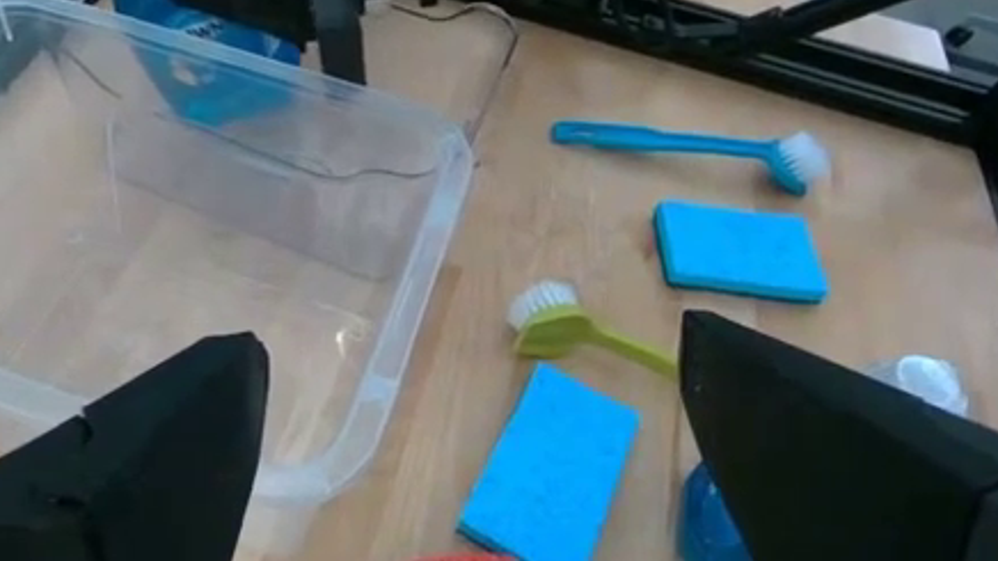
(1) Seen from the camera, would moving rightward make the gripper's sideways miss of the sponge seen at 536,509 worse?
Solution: No
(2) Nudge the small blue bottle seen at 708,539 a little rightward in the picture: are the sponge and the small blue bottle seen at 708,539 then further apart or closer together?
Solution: Further apart
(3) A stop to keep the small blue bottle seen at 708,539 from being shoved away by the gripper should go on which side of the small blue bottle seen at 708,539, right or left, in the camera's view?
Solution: Right
